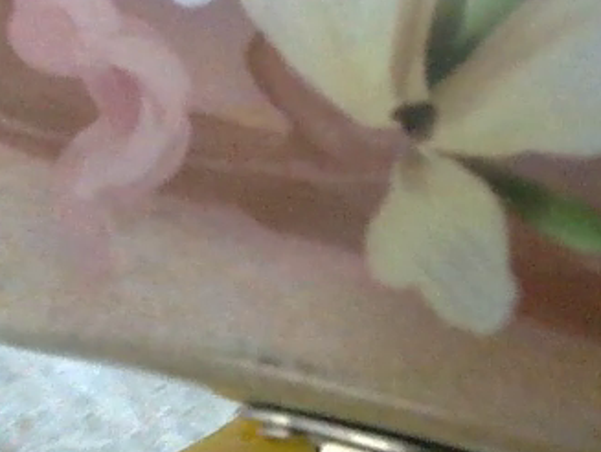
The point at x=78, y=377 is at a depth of eighteen centimetres.
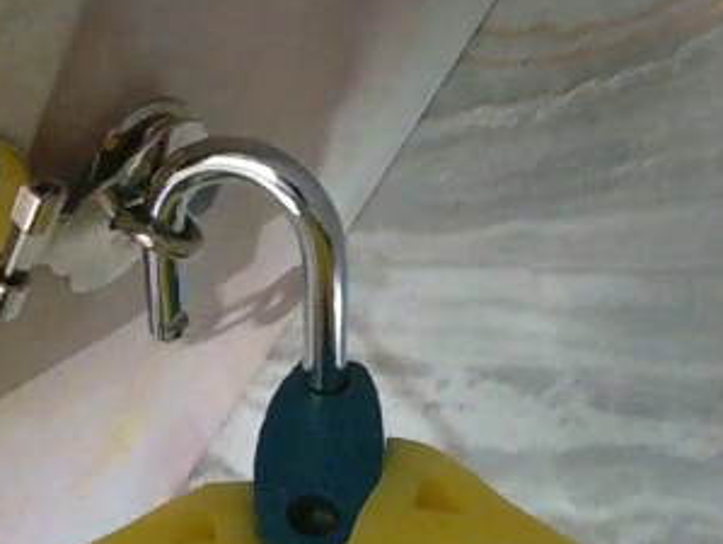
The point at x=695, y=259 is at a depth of twelve centimetres.
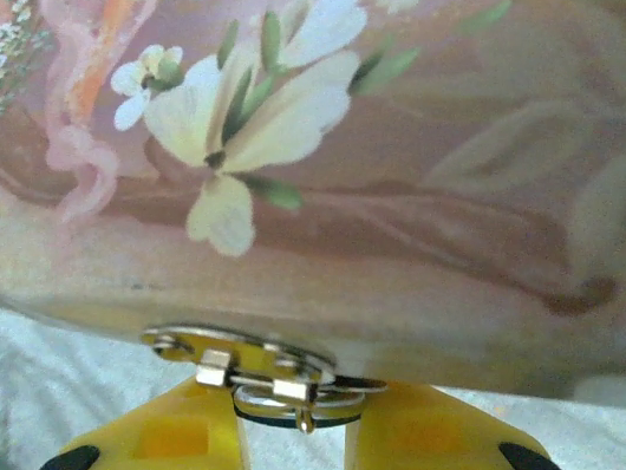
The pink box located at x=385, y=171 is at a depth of five centimetres.
